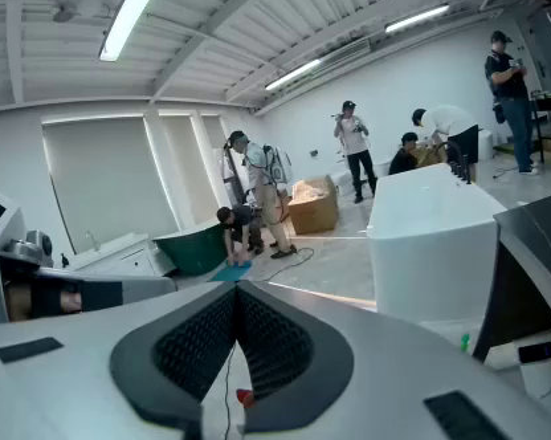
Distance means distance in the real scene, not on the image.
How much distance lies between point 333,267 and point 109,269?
220.6 centimetres

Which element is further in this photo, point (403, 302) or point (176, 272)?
point (176, 272)

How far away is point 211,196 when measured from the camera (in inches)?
139.69

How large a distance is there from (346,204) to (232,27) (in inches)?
129.12

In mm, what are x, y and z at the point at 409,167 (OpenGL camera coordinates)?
(2004, 688, -2691)

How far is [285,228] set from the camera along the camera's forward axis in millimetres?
3278

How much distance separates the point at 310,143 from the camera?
15.064ft

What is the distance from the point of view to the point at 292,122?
4.57 m

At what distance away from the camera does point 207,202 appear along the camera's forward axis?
11.348 ft

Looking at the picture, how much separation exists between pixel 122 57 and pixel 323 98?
398.4cm

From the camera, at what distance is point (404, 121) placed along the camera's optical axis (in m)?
3.39

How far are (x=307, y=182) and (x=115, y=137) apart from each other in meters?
3.02

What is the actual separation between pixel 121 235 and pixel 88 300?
112.58 inches

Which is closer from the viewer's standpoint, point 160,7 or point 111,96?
point 160,7

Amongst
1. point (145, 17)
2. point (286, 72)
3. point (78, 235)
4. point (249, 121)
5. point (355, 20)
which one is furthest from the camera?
point (249, 121)

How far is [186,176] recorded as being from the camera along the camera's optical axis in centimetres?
309.5

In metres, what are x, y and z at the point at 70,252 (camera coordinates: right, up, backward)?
(-2.330, -0.504, -1.618)

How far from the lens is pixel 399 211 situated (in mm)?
1920

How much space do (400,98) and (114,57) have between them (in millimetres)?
4618

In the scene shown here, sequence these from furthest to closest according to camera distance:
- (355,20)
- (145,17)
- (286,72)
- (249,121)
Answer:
(249,121) → (286,72) → (355,20) → (145,17)

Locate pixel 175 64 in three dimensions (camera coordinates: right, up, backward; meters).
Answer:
(-1.250, 2.018, -1.886)

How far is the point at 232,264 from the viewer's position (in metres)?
2.55

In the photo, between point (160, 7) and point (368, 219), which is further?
point (368, 219)
